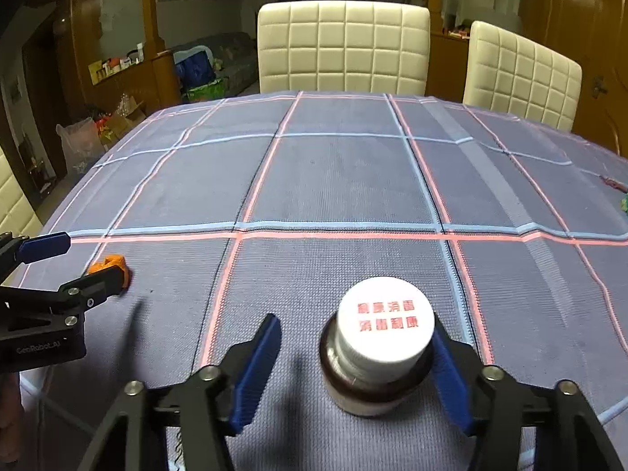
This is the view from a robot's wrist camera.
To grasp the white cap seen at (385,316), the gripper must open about 2.8 cm.
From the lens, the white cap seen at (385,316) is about 8.0 cm away.
